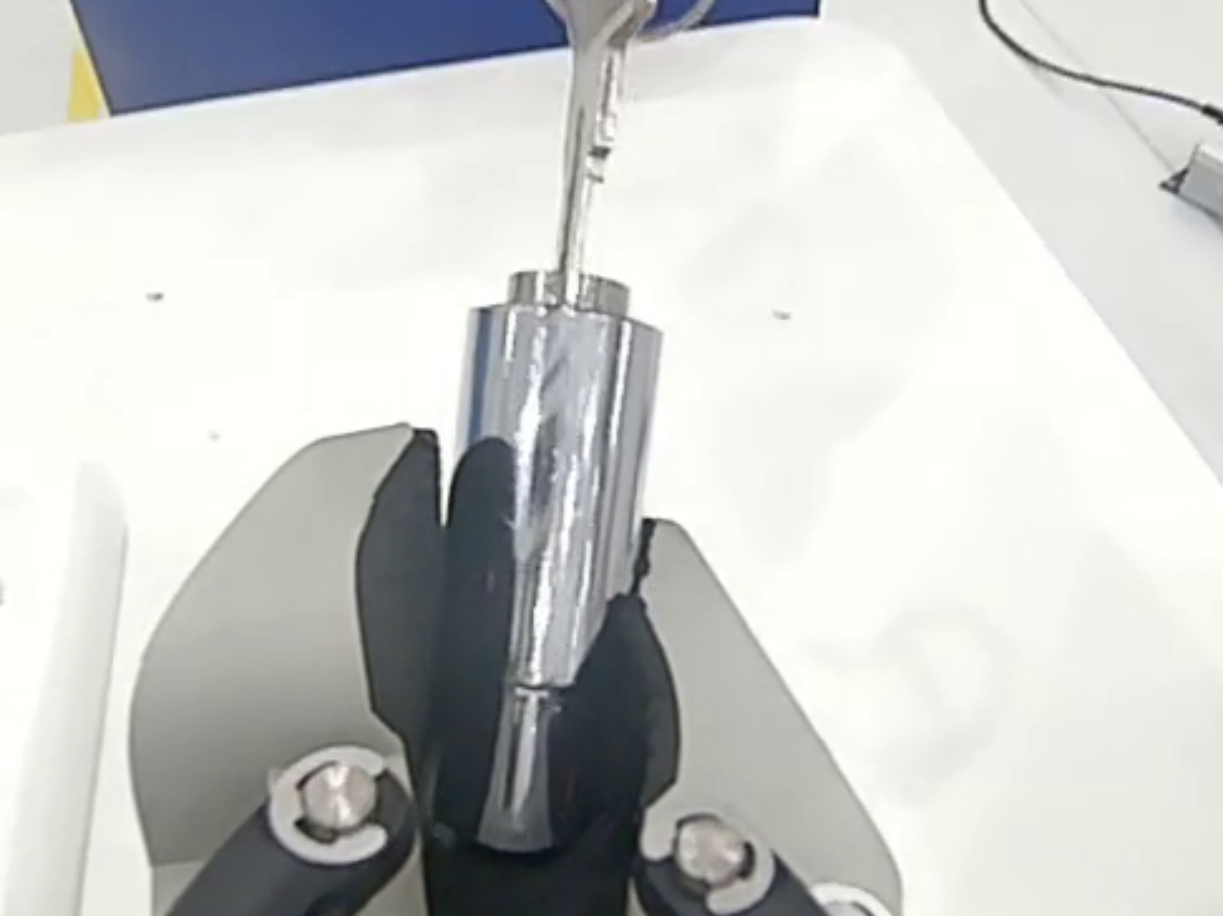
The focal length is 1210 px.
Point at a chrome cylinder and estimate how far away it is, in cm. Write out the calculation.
Location: (557, 373)
Opposite edges: (512, 848), (569, 287)
Span in the image = sqrt((569 - 512)^2 + (848 - 287)^2) = 564 px
True span: about 5.2 cm
Depth = focal length * true span / span in the image = 1210 * 5.2 / 564 = 11.2 cm
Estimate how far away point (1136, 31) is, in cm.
170.0
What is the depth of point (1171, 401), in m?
1.27
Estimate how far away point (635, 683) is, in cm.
10.6
